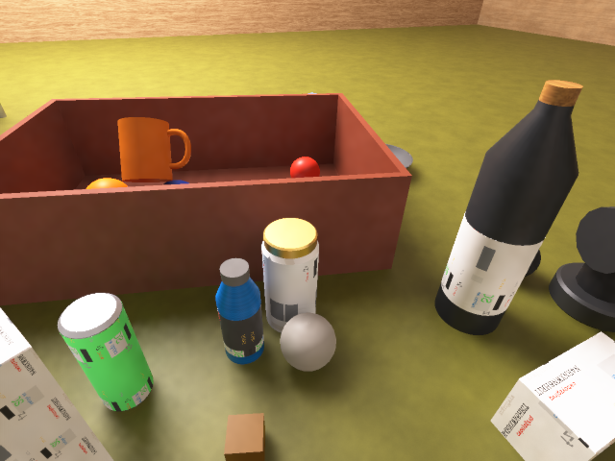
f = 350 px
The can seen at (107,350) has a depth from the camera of 323 mm.
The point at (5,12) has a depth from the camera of 2034 mm.
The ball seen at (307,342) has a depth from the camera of 389 mm.
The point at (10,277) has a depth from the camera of 470 mm.
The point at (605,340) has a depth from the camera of 372 mm.
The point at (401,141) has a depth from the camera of 1015 mm.
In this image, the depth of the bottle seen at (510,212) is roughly 365 mm.
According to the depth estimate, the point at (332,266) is 553 mm from the camera.
